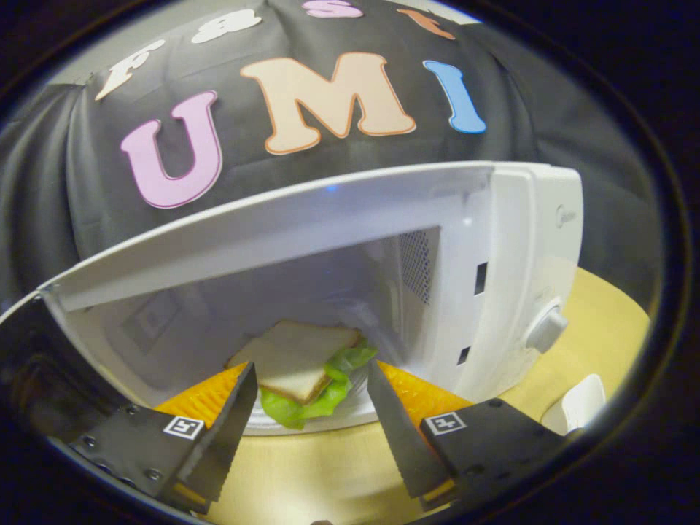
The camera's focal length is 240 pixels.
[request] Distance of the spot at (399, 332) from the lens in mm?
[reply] 232 millimeters
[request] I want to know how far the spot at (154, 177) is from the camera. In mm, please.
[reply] 388 millimeters
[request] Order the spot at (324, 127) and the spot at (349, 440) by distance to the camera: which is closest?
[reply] The spot at (349, 440)
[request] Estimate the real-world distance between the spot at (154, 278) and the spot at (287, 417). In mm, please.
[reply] 168 millimeters
